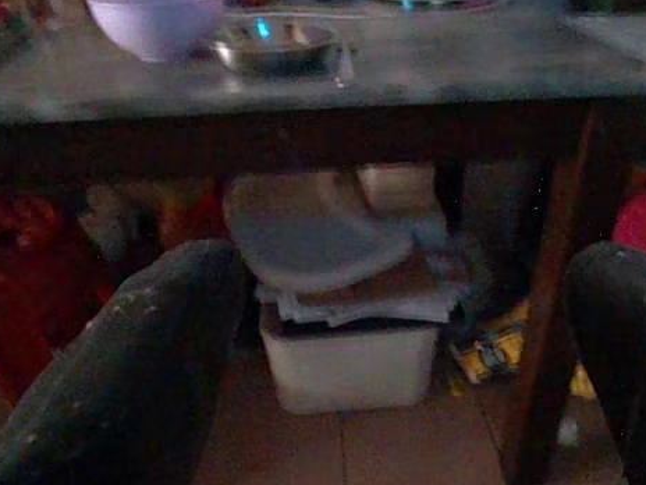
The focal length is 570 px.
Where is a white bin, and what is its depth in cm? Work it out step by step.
Pixel: (362, 368)
Edge pixels: (269, 357), (430, 376)
Apparent span = √((430 - 269)² + (376 - 357)²) = 162 px
Real span ≈ 28.5 cm
Distance = focal length × real span / apparent span = 570 × 28.5 / 162 = 100.3 cm
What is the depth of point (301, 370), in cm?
94.4
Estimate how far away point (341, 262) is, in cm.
93.9
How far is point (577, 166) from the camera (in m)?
0.596
